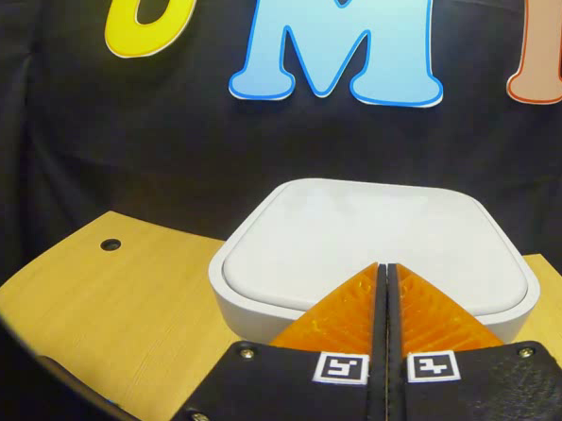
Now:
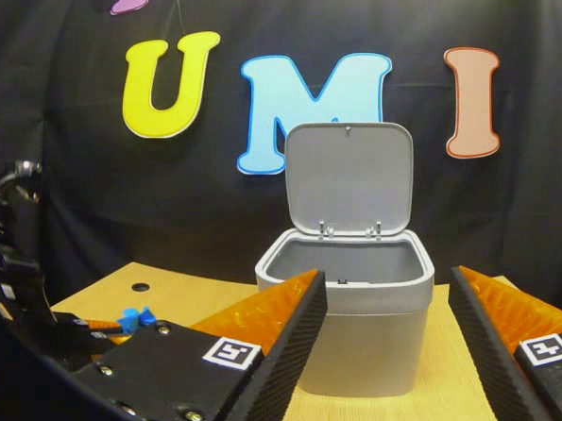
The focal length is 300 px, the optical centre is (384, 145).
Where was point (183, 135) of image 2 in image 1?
[168, 53]
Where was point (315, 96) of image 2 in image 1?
[341, 2]
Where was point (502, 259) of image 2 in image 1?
[544, 232]
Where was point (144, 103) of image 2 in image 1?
[128, 18]
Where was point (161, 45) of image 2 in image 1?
out of view
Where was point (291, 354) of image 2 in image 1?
on the gripper
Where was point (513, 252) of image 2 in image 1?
[557, 226]
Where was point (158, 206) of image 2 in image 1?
[135, 143]
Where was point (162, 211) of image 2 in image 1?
[140, 150]
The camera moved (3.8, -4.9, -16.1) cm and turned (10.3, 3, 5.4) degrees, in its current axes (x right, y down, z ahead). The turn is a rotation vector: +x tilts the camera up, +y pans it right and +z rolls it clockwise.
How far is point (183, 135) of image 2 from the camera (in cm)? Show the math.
Match in image 1: (168, 53)
Lens distortion: too large to triangulate
Depth ≈ 60.2 cm
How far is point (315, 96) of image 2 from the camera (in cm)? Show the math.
Match in image 1: (341, 2)
Lens distortion: too large to triangulate
Depth ≈ 62.9 cm
